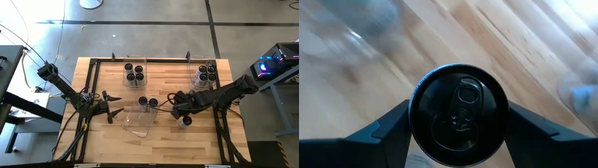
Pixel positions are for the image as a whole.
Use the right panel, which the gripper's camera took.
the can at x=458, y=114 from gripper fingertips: 23 mm
